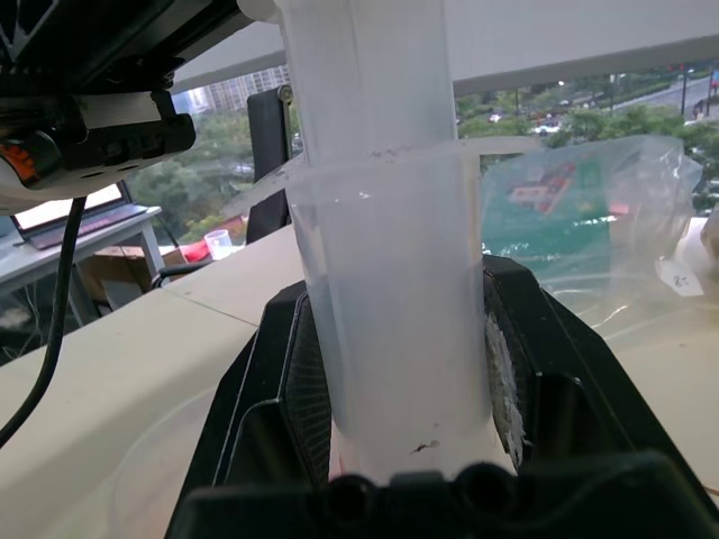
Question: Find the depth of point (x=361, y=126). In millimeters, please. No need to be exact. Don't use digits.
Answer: seventy-three millimetres

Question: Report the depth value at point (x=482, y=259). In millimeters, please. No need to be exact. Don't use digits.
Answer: eighty-two millimetres

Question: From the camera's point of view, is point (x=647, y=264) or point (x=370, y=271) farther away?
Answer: point (x=647, y=264)

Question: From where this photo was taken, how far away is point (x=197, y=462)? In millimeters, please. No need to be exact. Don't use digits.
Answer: fifty-eight millimetres

